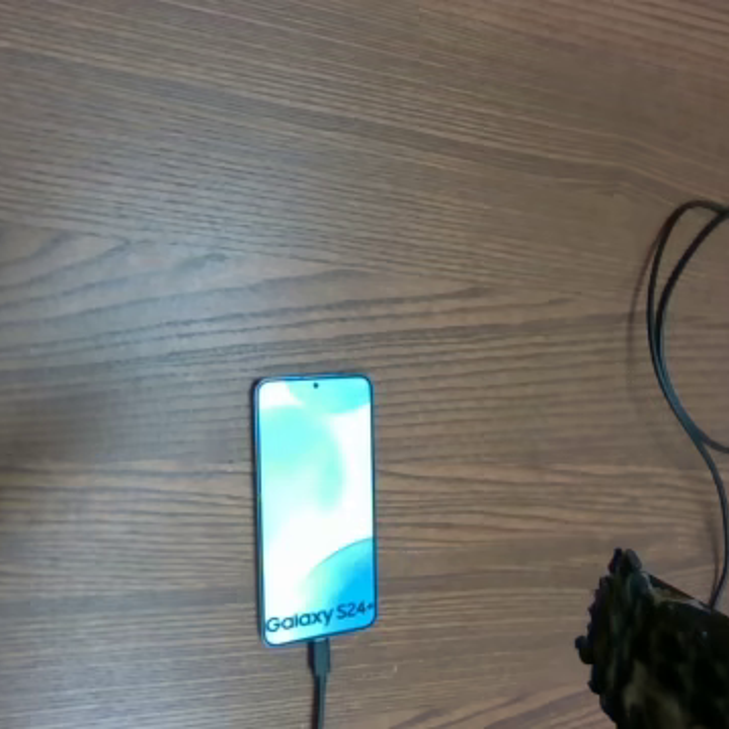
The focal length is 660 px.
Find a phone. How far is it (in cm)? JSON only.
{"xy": [314, 424], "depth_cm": 39.1}
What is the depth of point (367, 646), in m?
0.418
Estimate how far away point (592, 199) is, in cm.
47.8
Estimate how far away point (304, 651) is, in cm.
40.3
